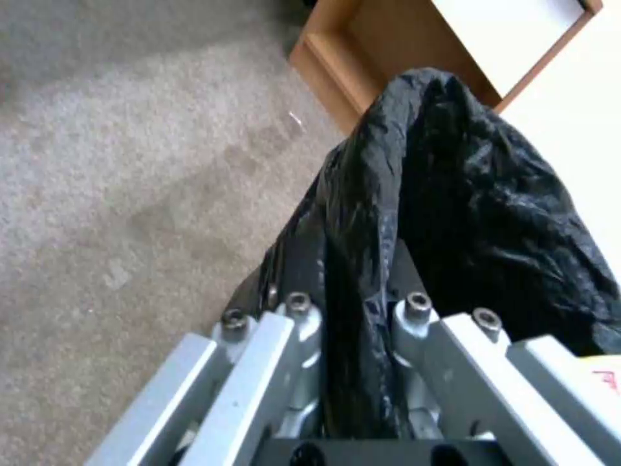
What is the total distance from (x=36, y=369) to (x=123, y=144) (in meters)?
0.220

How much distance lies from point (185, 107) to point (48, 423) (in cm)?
35.7

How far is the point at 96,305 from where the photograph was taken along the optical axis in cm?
31.0

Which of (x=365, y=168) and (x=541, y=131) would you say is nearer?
(x=365, y=168)

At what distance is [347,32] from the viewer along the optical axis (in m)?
0.942

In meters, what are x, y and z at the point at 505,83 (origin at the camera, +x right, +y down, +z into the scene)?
(0.371, -0.211, 0.596)

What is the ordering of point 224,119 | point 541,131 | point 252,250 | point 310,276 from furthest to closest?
1. point 541,131
2. point 224,119
3. point 252,250
4. point 310,276

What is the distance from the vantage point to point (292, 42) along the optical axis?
2.706ft

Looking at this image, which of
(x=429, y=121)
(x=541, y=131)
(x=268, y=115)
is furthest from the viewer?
(x=541, y=131)

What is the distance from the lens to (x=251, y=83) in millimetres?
636

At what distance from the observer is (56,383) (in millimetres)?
267

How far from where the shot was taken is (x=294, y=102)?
2.307 feet

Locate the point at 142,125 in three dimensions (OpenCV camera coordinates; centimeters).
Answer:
(-22.9, -11.0, 43.4)

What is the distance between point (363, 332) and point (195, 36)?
0.620 metres

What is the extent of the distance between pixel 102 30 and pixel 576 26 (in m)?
0.752

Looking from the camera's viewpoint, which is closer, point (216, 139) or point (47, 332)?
point (47, 332)

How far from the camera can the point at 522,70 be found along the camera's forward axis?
1.889ft

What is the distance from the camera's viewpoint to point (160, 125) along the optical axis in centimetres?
45.2

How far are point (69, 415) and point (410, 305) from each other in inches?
12.02

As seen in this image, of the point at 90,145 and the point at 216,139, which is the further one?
the point at 216,139

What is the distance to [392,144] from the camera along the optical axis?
0.123m

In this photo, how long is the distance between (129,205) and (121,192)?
1.5 centimetres

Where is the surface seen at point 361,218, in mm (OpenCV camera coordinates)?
(17, -3, 107)
